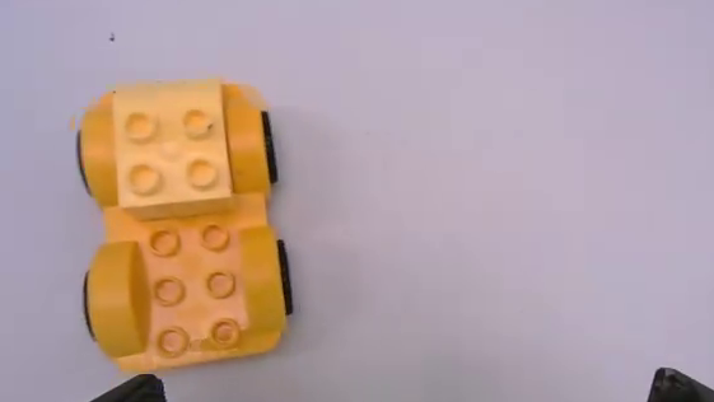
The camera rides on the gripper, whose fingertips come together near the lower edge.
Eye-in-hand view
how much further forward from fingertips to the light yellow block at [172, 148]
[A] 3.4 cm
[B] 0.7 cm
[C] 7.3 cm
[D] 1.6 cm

[C]

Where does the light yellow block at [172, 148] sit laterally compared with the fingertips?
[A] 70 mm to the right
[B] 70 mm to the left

[B]

